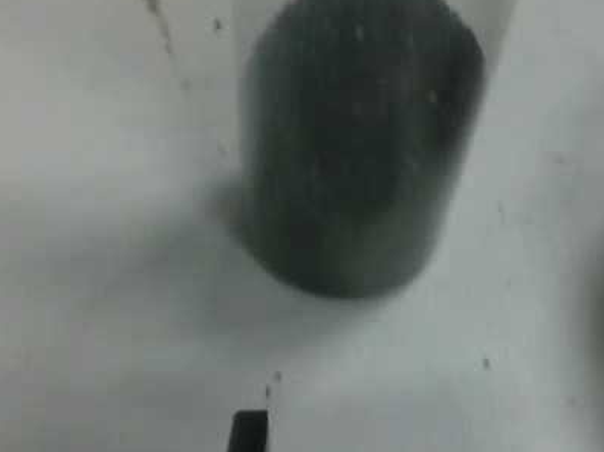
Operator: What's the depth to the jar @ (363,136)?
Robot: 222 mm
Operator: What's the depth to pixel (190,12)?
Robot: 341 mm
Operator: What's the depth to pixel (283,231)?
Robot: 260 mm
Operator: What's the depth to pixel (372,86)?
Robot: 210 mm
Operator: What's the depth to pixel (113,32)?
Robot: 334 mm
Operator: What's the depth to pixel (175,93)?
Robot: 320 mm
